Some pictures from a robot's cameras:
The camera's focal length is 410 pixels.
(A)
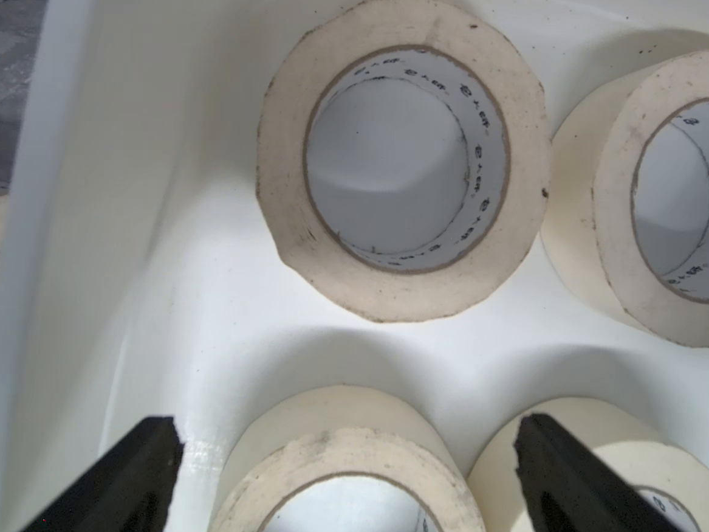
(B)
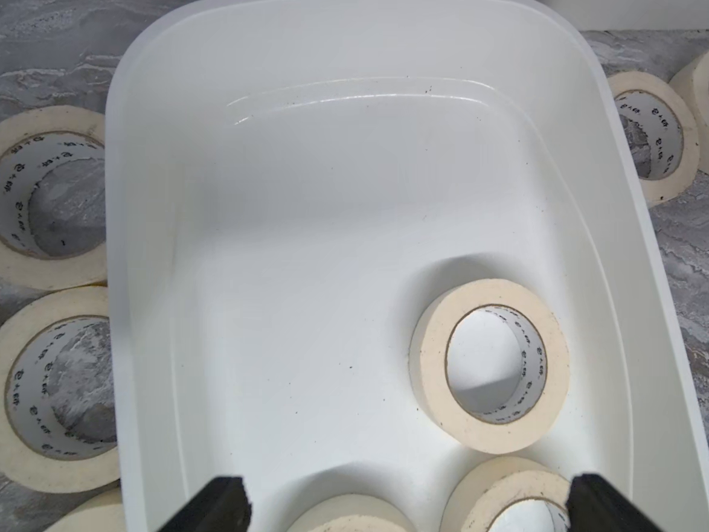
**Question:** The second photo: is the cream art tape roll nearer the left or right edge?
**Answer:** left

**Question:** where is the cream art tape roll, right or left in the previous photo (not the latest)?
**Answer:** right

